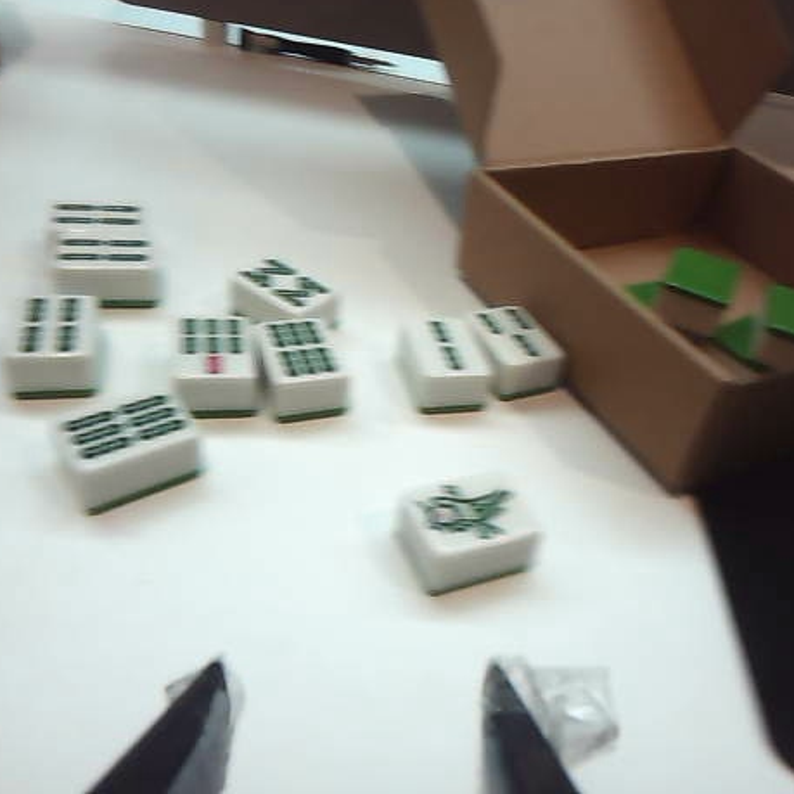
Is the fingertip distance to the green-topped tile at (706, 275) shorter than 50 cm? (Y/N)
Y
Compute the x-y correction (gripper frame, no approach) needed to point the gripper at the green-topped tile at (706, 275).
right by 14.1 cm / down by 6.3 cm
